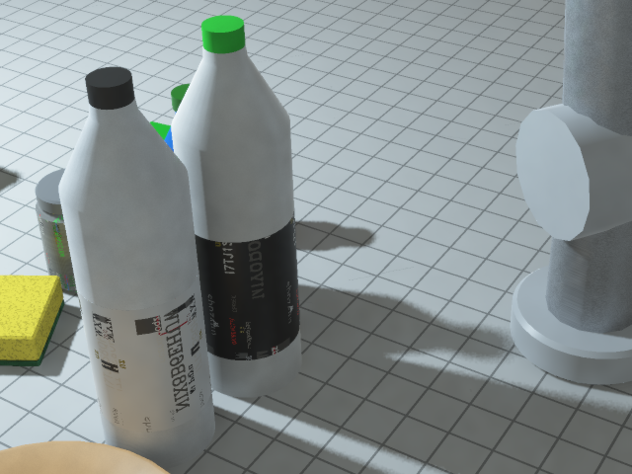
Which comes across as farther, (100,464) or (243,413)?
(243,413)

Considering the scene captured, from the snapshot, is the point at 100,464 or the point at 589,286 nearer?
the point at 100,464

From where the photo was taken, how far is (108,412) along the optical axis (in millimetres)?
853

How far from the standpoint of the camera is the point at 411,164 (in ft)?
4.053

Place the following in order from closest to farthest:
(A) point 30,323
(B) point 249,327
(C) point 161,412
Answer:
(C) point 161,412 < (B) point 249,327 < (A) point 30,323

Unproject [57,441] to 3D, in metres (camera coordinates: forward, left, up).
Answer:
(0.865, 0.197, -0.156)

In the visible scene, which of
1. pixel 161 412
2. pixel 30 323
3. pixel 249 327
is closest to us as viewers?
pixel 161 412

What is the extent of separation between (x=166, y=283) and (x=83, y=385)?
216mm

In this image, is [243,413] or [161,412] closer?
[161,412]

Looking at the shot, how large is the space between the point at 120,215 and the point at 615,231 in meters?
0.384

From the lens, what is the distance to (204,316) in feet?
2.956

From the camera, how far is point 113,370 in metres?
0.819

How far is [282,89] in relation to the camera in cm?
139.2

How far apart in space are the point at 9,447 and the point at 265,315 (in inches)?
8.94

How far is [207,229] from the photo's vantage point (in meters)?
0.846

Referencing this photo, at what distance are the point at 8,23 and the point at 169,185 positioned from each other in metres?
0.933

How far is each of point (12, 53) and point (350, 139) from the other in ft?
1.667

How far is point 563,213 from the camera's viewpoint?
86.7cm

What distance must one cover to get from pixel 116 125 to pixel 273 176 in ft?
0.459

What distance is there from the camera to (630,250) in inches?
35.07

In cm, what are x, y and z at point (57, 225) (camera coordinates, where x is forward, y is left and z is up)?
(101.3, 23.0, 1.0)

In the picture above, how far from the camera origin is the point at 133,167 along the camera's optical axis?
29.06 inches

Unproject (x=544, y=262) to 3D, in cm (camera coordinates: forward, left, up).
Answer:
(107.9, -21.7, -2.4)
